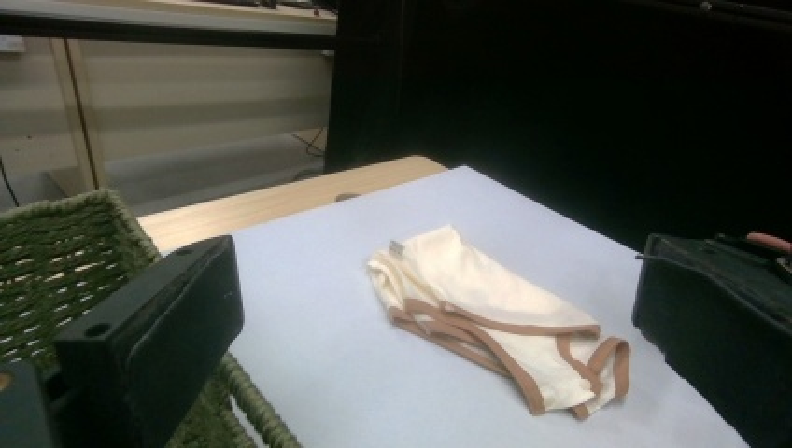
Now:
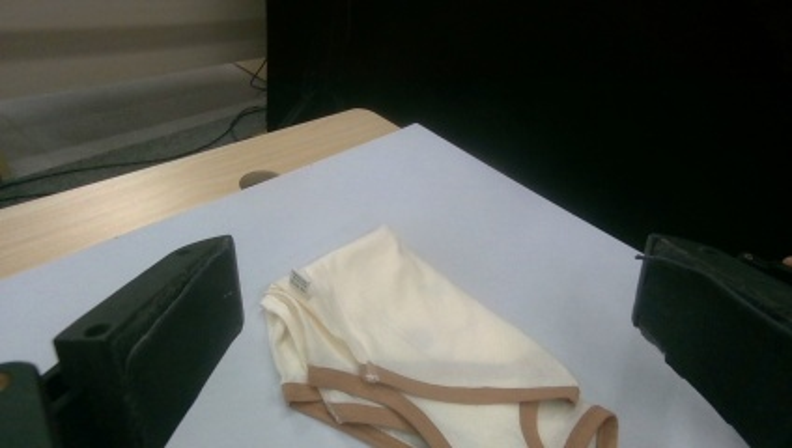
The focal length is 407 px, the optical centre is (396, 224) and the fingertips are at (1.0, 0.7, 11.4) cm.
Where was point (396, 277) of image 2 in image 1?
[459, 257]
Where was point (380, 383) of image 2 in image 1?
[455, 313]
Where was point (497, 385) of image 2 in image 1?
[539, 324]
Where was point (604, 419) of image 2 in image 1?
[618, 343]
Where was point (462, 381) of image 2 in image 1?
[513, 321]
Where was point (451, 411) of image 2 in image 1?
[506, 336]
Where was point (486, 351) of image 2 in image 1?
[529, 306]
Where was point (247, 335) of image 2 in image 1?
[359, 281]
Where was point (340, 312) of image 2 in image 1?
[422, 273]
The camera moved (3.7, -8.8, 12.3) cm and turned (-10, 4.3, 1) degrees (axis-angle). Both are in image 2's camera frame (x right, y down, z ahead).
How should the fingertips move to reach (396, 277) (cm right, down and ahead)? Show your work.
Same point in image 1: (459, 257)
Lens distortion: small
Corrected for the turn = (459, 257) rotated by (10, -4.3, -1) degrees = (428, 185)
Shift in y = 185 − 277 = -92 px
Pixels from centre = 185 − 224 = -39 px
Depth = (focal length × move down − pixels from centre × move ahead) / shift = (407 × (-8.8) − (-39) × 12.3) / (-92) = (-3581.6 − (-479.7)) / (-92) = -3101.9 / (-92) = 33.7 cm
Right of the camera = (x − centre x) × depth / focal length = (396 − 396) × 33.7 / 407 = 0.0 cm
Down from the camera = (y − centre y) × depth / focal length = (277 − 224) × 33.7 / 407 = 4.4 cm
Offset = (right, down, depth) − fingertips = (0.0, 4.4, 33.7) − (1.0, 0.7, 11.4) = (-1.0, 3.7, 22.3) cm
Would the fingertips close on that exact spot? no
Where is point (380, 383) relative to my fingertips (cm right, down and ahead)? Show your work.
Same point in image 1: (455, 313)
Lens distortion: small
Corrected for the turn = (455, 313) rotated by (10, -4.3, -1) degrees = (424, 239)
Shift in y = 239 − 383 = -144 px
Pixels from centre = 239 − 224 = 15 px
Depth = (focal length × move down − pixels from centre × move ahead) / shift = (407 × (-8.8) − 15 × 12.3) / (-144) = (-3581.6 − 184.5) / (-144) = -3766.1 / (-144) = 26.2 cm
Right of the camera = (x − centre x) × depth / focal length = (380 − 396) × 26.2 / 407 = -1.0 cm
Down from the camera = (y − centre y) × depth / focal length = (383 − 224) × 26.2 / 407 = 10.2 cm
Offset = (right, down, depth) − fingertips = (-1.0, 10.2, 26.2) − (1.0, 0.7, 11.4) = (-2.0, 9.5, 14.8) cm
Would the fingertips close on that exact spot? no
